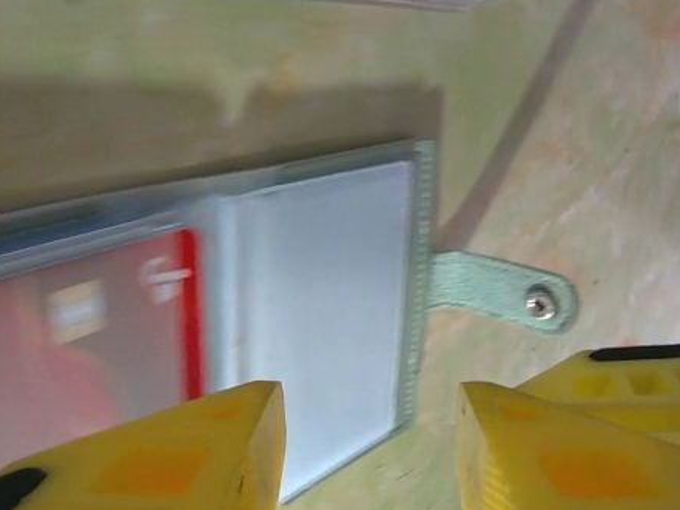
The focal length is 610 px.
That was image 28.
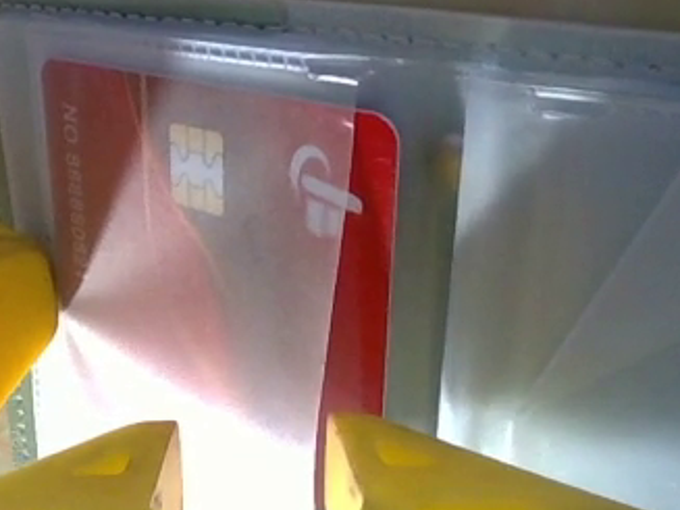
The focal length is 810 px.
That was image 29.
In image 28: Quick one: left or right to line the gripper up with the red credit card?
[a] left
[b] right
[a] left
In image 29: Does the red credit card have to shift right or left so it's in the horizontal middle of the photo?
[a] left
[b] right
[b] right
